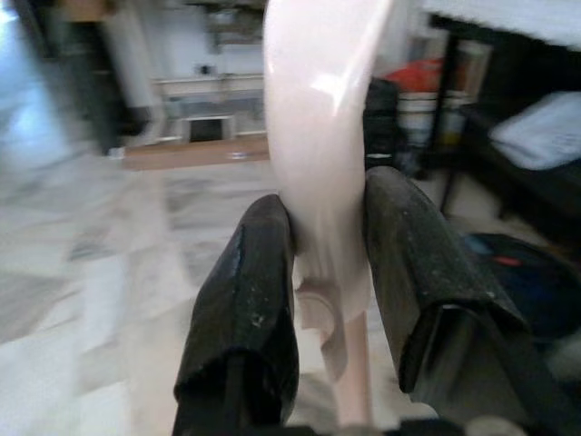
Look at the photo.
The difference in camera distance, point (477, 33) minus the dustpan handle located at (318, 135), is 98.3 cm.
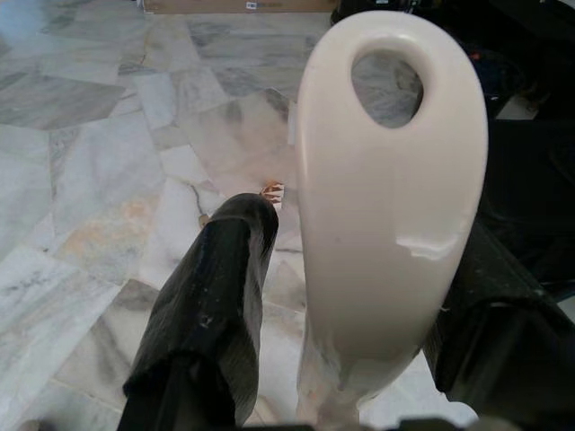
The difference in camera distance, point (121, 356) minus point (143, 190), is -28.8 cm.
